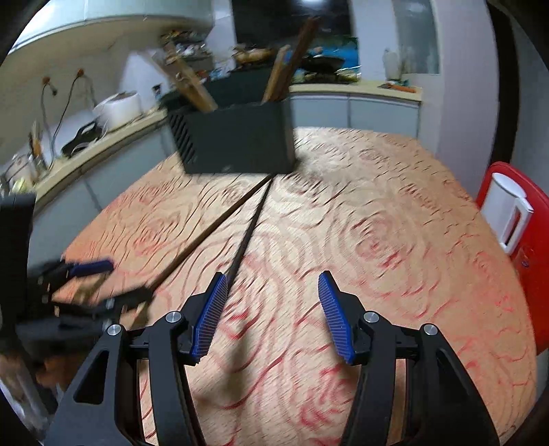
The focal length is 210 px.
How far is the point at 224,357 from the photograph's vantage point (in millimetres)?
123

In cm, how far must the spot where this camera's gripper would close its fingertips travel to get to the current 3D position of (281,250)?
7.1

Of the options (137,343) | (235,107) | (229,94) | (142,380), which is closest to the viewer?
(137,343)

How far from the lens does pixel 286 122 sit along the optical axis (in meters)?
0.276

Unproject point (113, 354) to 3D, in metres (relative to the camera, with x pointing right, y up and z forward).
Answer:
(-0.056, -0.046, 0.048)

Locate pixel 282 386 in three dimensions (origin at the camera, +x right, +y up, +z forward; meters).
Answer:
(0.006, -0.101, 0.105)

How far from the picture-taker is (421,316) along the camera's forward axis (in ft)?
0.400

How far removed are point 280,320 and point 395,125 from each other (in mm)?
1131

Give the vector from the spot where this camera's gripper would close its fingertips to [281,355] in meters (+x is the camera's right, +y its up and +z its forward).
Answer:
(0.005, -0.050, -0.007)

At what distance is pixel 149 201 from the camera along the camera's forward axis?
31.6cm

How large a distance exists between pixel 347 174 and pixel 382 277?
189mm

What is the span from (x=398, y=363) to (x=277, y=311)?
0.099m

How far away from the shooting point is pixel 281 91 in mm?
233

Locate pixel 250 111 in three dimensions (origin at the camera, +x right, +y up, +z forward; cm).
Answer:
(-3.1, 15.6, 26.1)

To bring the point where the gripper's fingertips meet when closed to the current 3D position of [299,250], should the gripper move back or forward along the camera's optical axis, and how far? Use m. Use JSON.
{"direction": "forward", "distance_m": 0.067}

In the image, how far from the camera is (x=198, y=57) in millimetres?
1165

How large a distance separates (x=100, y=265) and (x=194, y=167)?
241mm

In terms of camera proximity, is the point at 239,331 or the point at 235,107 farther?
the point at 235,107

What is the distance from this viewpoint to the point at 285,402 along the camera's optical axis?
95 mm

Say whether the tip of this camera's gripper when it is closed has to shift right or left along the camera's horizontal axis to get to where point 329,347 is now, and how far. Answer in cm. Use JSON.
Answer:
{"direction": "right", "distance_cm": 3.7}

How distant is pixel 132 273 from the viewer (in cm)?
19.1

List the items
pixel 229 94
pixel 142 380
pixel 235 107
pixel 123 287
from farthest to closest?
pixel 229 94 > pixel 235 107 > pixel 123 287 > pixel 142 380

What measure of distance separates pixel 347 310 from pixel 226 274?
0.123 metres

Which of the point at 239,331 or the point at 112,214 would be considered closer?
the point at 239,331

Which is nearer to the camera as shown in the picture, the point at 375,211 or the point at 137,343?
the point at 137,343

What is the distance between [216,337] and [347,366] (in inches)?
3.71

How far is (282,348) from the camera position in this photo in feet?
0.414
